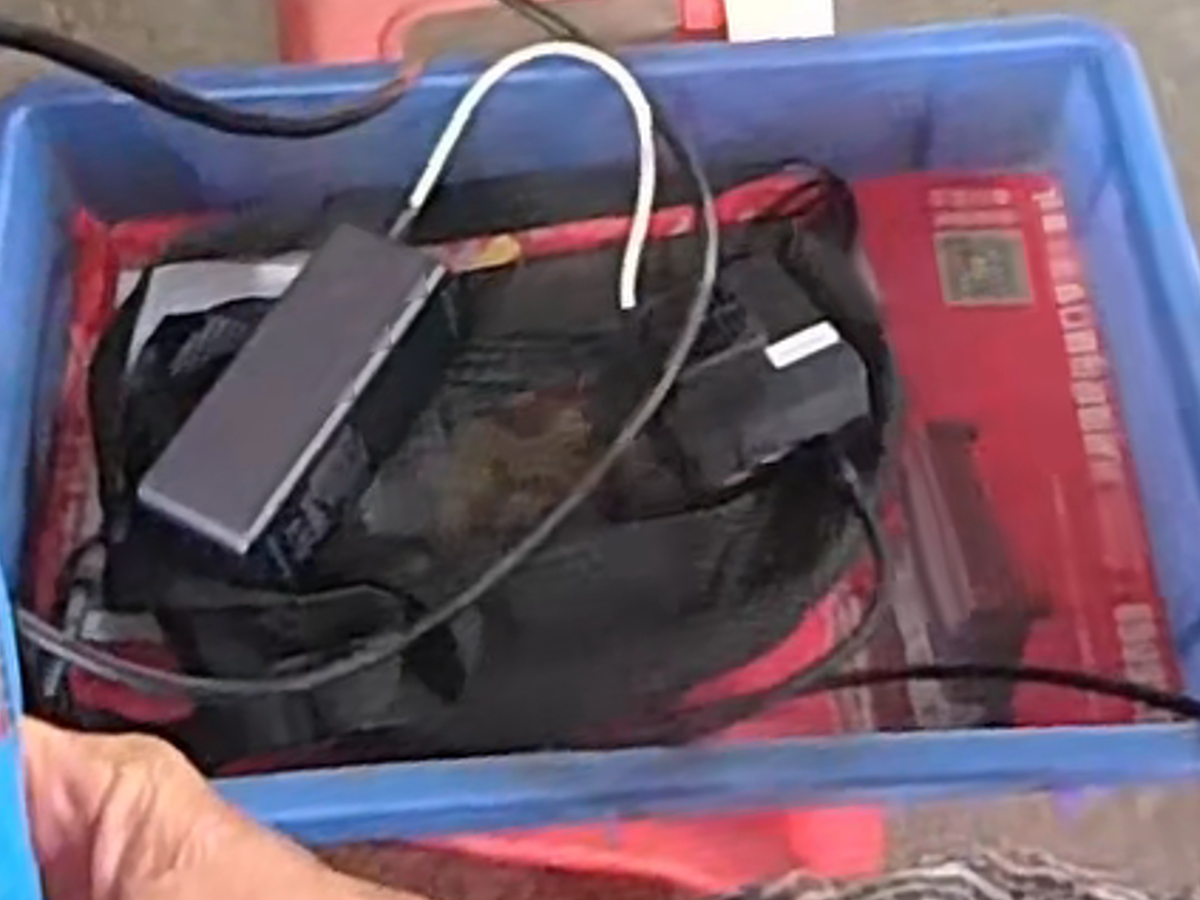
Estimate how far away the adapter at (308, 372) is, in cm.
59.7
